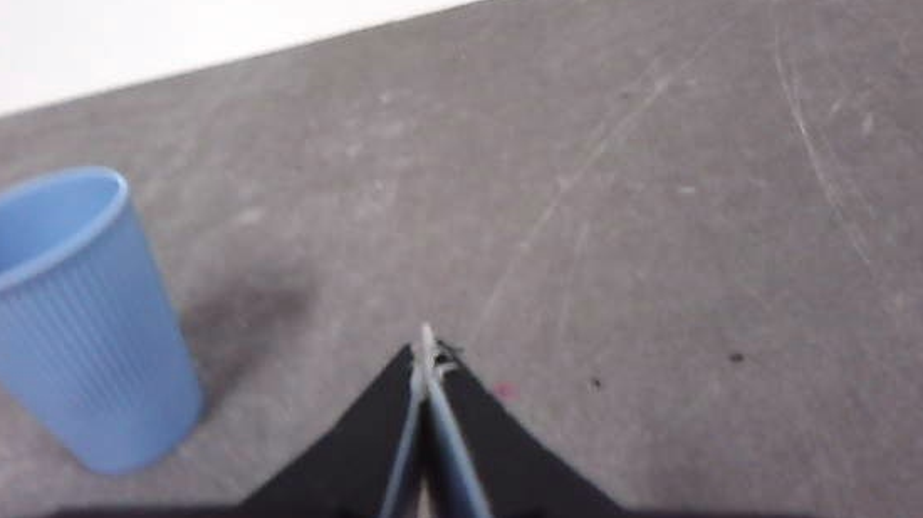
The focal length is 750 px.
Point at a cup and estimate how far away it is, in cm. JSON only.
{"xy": [66, 317], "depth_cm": 27.0}
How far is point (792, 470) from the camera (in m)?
0.24
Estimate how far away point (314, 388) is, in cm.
33.3
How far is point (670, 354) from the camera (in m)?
0.29
